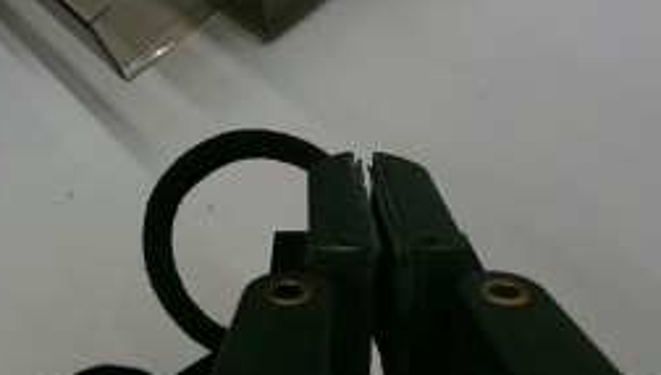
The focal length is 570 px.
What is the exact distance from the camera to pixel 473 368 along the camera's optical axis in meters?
0.067

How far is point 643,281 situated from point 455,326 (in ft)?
0.515

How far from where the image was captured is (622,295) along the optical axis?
198mm

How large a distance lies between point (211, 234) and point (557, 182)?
135mm

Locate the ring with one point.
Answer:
[158,234]

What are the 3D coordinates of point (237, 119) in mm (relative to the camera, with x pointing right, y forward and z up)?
(-41, 250, 30)

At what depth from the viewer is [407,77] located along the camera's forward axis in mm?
255

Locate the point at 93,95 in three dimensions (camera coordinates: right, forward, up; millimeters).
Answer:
(-112, 264, 43)

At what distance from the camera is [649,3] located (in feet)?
0.880

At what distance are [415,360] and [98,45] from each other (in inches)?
7.09

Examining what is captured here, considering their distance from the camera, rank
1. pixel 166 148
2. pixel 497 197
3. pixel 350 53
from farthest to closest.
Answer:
1. pixel 350 53
2. pixel 166 148
3. pixel 497 197

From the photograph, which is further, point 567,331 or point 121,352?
point 121,352

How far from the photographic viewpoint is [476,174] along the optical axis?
0.227 metres

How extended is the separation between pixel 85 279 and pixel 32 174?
6.0 cm

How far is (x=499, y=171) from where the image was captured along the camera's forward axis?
227 mm

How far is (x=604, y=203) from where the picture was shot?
21.7 centimetres

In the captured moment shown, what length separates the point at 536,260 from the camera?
207 millimetres

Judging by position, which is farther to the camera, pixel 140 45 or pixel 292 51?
pixel 292 51
